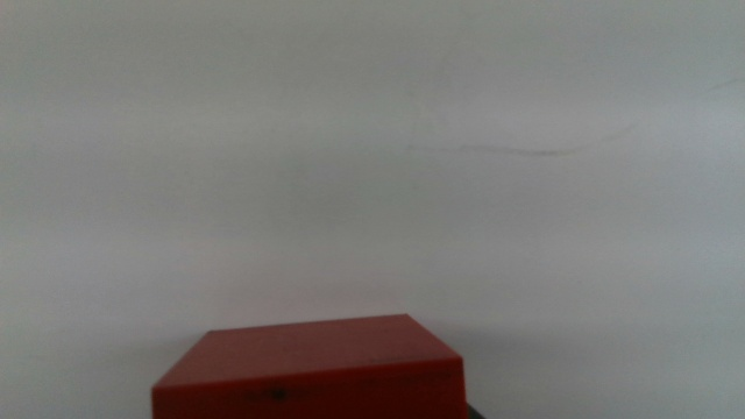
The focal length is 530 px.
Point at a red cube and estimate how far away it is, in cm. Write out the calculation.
Location: (353, 368)
Opposite edges: (174, 366), (462, 366)
Span in pixels = 462 - 174 = 288 px
Actual span ~ 5.2 cm
Depth = focal length * actual span / span in pixels = 530 * 5.2 / 288 = 9.6 cm
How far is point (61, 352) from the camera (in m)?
0.126
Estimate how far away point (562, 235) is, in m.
0.123
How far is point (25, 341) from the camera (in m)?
0.126
